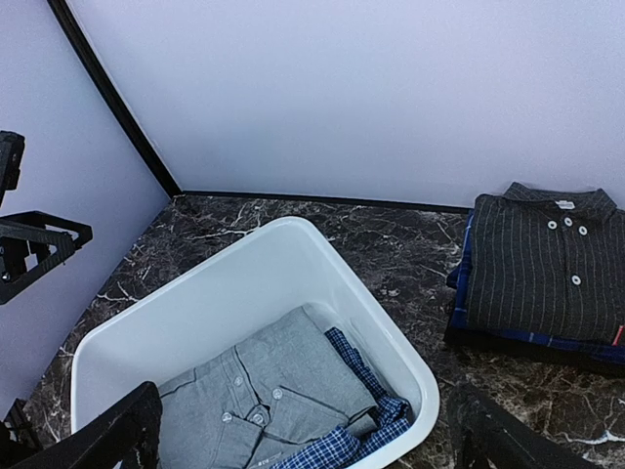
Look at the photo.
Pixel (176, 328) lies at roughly 39 cm from the camera.
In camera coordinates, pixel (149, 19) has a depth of 50 cm.
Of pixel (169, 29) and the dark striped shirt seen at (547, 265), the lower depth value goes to the dark striped shirt seen at (547, 265).
